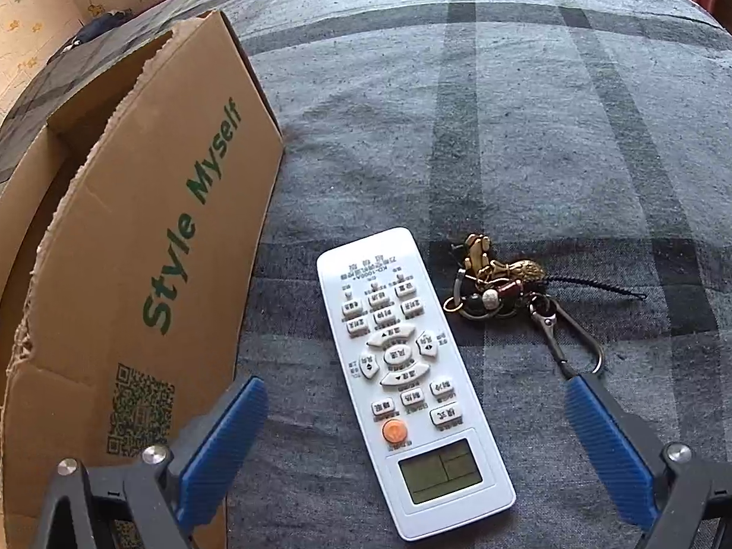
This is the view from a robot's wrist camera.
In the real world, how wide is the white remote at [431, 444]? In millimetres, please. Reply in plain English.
The estimated width of the white remote at [431, 444] is 46 millimeters.
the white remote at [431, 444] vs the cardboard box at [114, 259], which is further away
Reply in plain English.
Comparing the white remote at [431, 444] with the cardboard box at [114, 259], the object at greater depth is the white remote.
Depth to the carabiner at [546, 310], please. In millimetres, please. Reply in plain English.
The estimated depth of the carabiner at [546, 310] from the camera is 156 millimeters.
